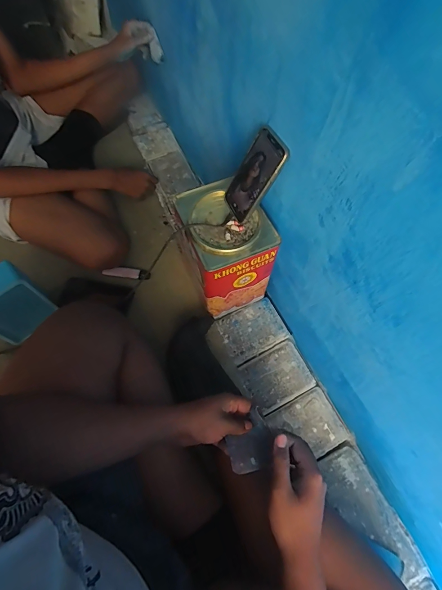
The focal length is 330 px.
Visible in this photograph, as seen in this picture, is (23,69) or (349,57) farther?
(23,69)

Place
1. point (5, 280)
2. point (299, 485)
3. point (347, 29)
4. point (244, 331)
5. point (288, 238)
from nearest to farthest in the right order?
point (347, 29), point (299, 485), point (288, 238), point (5, 280), point (244, 331)

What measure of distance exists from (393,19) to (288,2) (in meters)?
0.146

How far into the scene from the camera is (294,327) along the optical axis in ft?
2.392

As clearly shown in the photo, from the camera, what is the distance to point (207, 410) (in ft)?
1.680

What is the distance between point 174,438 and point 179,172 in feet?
2.304

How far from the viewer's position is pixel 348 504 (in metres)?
0.614

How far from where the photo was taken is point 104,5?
47.16 inches

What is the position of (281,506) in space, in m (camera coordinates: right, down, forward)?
(0.074, 0.251, 0.425)

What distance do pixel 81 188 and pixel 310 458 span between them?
2.370 feet

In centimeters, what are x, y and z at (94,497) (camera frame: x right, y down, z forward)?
(-16.0, 25.4, 45.5)

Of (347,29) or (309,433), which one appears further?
(309,433)

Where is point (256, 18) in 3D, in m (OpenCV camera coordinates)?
(0.045, -0.348, 0.386)

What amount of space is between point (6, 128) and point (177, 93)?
42.4 centimetres

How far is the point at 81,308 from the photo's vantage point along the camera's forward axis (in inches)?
24.33

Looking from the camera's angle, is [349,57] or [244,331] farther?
[244,331]

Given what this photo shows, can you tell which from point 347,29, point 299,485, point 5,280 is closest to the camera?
point 347,29

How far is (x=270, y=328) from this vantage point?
2.416ft

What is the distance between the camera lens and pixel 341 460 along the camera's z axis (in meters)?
0.641

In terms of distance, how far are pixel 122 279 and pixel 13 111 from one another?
1.705ft

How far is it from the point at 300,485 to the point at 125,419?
0.816ft

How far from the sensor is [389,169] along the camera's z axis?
30.2cm

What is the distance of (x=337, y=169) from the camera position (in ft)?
1.217
